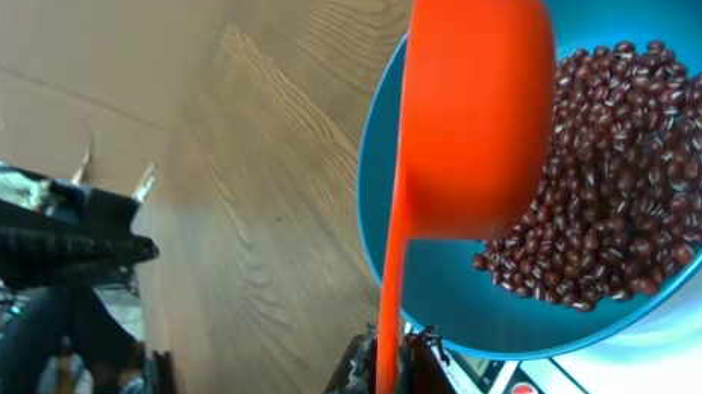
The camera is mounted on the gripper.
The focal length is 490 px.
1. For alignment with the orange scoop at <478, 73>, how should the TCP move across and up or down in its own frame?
Right by 15 mm / up by 50 mm.
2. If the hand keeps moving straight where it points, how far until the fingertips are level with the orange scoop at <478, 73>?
25 mm.
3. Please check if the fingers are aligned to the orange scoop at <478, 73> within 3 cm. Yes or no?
No.
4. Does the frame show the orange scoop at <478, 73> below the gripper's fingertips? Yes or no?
No.
